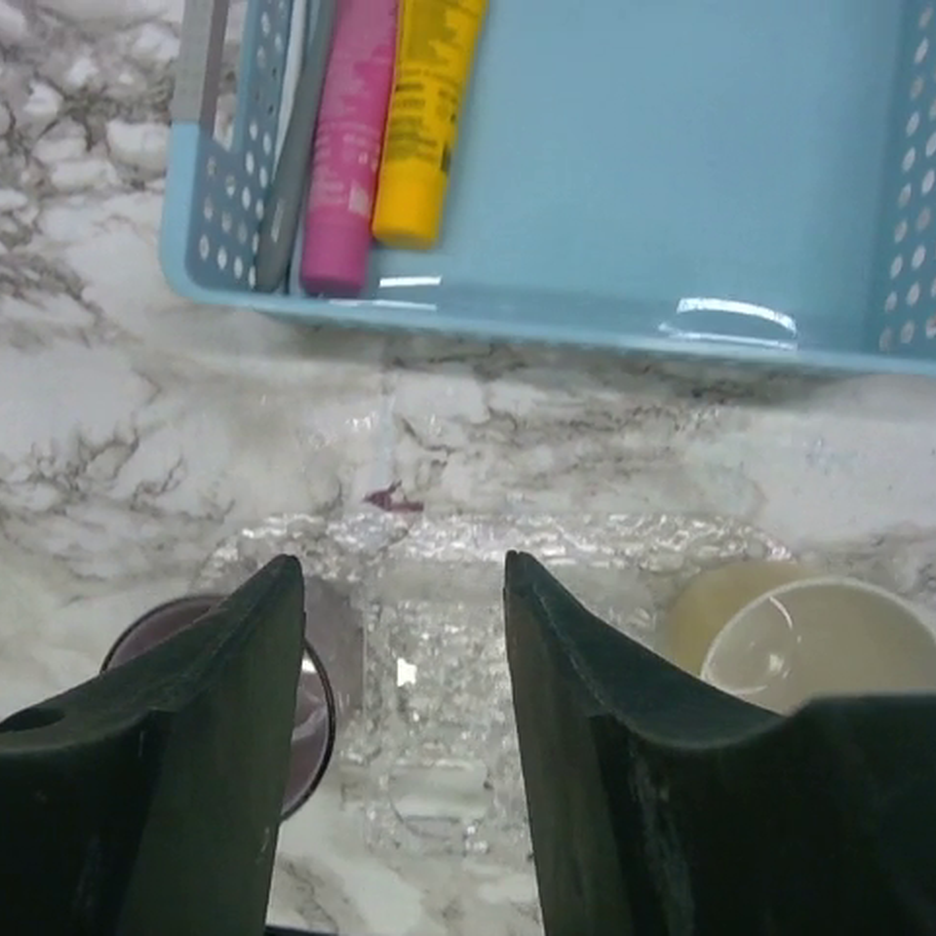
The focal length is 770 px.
From the end effector fingertips to the pink toothpaste tube at (346, 135) it is 24.4 cm.
From the end effector fingertips to the blue basket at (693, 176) it is 27.0 cm.
From the end effector fingertips to the yellow toothpaste tube at (437, 30) it is 27.0 cm.
